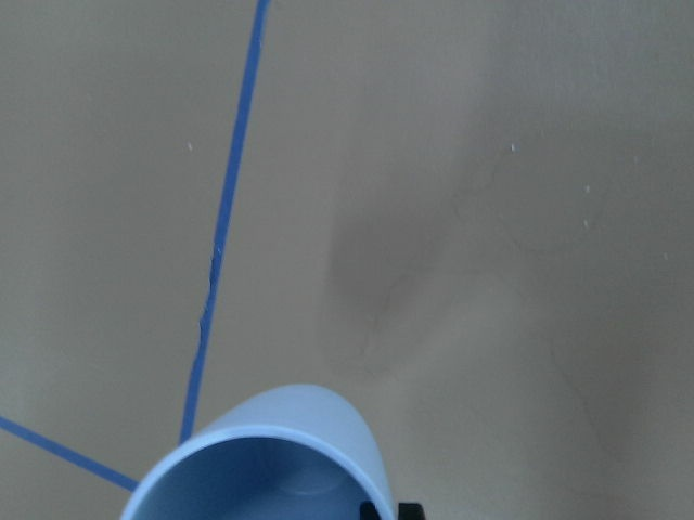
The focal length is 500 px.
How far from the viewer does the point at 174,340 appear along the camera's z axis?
0.371 meters

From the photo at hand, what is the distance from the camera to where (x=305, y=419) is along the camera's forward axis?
15.6 centimetres

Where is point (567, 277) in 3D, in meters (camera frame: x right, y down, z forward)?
(0.124, 0.011, 0.282)

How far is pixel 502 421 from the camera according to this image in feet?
0.972

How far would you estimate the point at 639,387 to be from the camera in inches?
10.71

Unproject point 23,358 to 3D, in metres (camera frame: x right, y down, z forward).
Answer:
(-0.275, 0.085, 0.424)

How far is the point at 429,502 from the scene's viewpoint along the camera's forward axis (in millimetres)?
311

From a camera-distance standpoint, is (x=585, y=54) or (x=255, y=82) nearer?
(x=585, y=54)

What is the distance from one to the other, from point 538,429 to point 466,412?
0.041 metres

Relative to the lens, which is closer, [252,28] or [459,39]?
[459,39]

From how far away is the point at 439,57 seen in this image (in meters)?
0.302

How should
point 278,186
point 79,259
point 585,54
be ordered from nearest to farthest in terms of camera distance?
point 585,54 → point 278,186 → point 79,259

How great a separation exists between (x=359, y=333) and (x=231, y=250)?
0.356 ft

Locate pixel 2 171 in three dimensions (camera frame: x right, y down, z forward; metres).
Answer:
(-0.293, -0.074, 0.424)

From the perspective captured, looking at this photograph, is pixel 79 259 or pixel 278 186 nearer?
pixel 278 186

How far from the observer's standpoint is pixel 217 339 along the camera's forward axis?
35.9 centimetres

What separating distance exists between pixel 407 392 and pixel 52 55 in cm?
38.0

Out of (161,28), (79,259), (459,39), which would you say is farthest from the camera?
(79,259)

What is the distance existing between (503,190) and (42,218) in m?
0.361

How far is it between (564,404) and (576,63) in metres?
0.192

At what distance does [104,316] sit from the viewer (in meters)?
0.392

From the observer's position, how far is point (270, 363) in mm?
345

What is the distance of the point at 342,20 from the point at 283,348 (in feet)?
0.720
